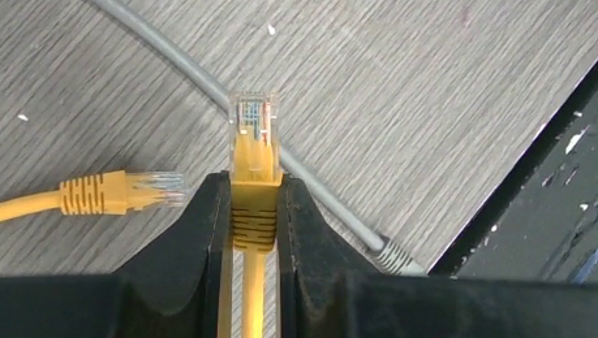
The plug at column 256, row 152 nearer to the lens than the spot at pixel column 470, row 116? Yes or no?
Yes
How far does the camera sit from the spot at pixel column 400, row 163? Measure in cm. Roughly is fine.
Roughly 25 cm.
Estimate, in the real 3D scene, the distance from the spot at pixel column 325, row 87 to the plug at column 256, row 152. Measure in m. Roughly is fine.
Around 0.10 m, point to point.
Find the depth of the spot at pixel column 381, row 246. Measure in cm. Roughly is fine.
Around 25 cm.
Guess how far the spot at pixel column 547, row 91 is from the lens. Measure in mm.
I'd say 267 mm.
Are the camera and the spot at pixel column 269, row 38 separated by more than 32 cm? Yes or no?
No
